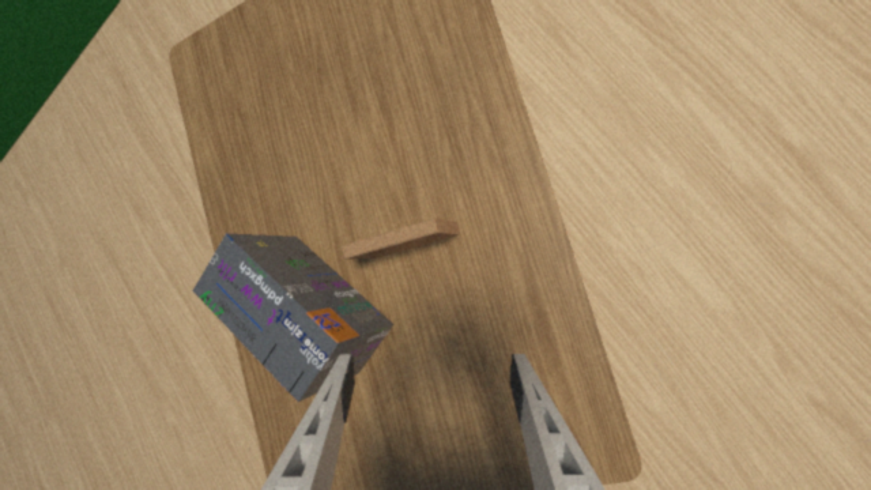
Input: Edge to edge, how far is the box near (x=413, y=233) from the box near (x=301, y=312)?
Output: 2.8 cm.
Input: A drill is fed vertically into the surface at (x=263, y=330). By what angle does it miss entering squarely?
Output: 0 degrees.
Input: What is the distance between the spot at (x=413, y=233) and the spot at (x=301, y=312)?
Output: 8.0 cm.
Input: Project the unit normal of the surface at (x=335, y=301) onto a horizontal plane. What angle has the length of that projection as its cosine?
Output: 0 degrees.
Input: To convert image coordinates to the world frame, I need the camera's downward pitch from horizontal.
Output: 69 degrees.
